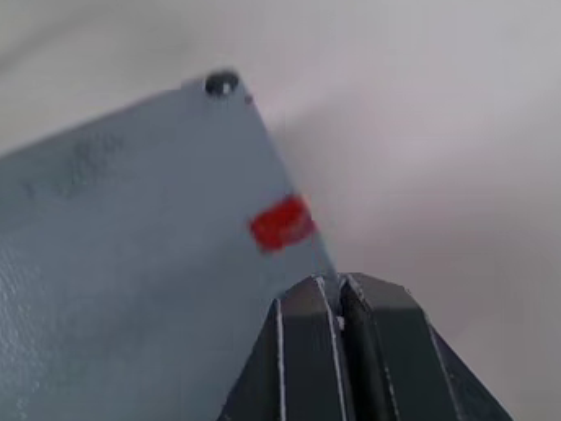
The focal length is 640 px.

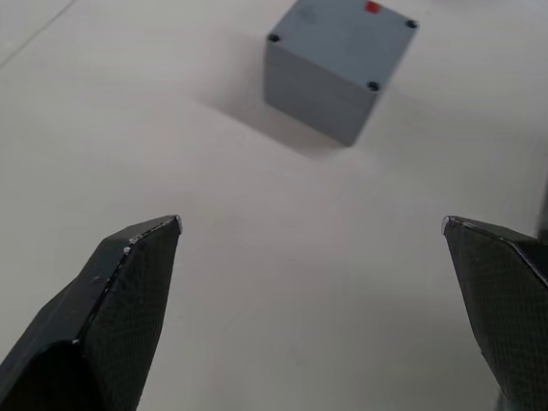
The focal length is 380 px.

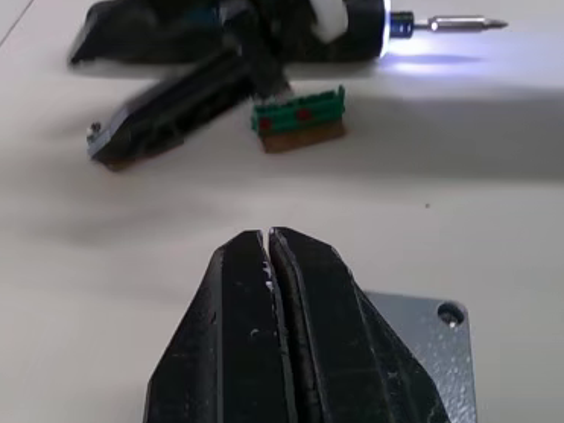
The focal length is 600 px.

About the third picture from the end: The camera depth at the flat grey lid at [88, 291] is 4.4 inches.
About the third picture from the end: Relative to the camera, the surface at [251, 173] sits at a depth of 4.9 inches.
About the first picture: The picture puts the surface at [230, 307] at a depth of 4.1 inches.
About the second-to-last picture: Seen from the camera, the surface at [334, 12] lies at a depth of 9.5 inches.
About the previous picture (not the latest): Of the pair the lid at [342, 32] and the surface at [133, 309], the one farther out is the lid at [342, 32].
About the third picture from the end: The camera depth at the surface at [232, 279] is 4.3 inches.
